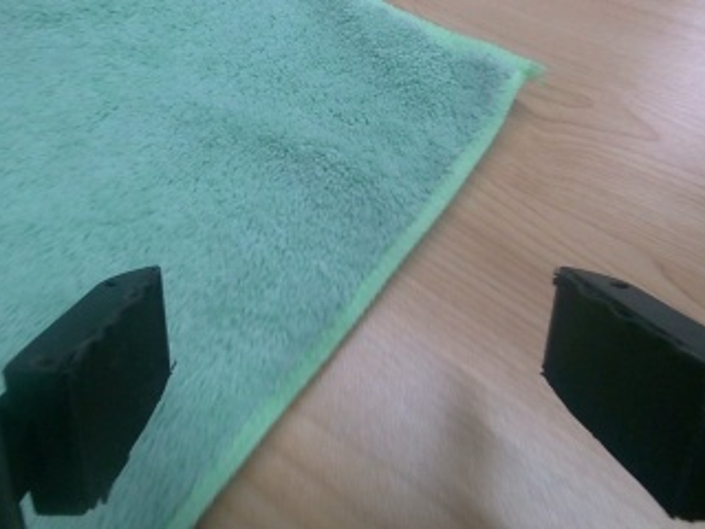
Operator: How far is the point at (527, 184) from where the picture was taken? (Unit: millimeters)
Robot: 166 mm
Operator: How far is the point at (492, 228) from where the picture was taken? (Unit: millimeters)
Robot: 158 mm
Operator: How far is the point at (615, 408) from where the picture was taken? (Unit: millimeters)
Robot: 82 mm
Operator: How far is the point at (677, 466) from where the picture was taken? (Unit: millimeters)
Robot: 71 mm
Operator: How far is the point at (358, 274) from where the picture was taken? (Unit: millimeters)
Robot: 149 mm
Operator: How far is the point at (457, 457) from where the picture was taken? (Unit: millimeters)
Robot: 128 mm
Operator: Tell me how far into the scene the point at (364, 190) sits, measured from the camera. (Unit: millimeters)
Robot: 163 mm
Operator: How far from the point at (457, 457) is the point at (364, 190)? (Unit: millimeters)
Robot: 86 mm
